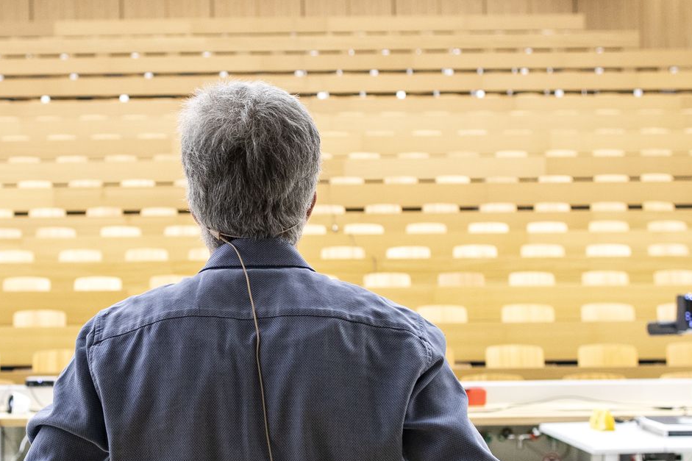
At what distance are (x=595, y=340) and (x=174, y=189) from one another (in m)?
3.07

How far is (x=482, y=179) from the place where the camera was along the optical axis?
6.76m

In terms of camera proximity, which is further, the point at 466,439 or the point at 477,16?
the point at 477,16

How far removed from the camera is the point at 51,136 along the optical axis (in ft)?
22.7

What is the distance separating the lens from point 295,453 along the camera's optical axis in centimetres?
66

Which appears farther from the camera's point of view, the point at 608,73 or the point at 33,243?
the point at 608,73

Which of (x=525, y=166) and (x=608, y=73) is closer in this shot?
(x=525, y=166)

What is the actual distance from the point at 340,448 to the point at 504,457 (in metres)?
2.76

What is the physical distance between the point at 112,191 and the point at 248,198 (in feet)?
18.6

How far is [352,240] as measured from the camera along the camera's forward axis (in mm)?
5568

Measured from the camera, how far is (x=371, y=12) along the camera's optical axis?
411 inches

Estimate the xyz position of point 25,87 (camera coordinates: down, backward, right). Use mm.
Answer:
(-1371, -8285, -3072)

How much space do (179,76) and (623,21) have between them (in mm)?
5102

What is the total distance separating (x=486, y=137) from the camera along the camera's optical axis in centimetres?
708

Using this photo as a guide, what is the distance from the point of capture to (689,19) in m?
10.2

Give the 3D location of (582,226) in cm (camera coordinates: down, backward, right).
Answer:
(-1, -588, 150)

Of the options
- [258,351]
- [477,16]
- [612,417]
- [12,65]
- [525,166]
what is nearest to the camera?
[258,351]

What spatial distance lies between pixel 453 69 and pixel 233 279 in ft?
27.9

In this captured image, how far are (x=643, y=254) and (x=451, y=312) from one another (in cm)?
154

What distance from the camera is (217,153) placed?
28.8 inches

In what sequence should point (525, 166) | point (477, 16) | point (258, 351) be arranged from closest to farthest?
point (258, 351)
point (525, 166)
point (477, 16)

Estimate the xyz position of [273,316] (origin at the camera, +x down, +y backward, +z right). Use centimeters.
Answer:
(7, -69, -6)

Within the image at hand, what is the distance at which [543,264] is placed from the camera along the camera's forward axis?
17.3 ft
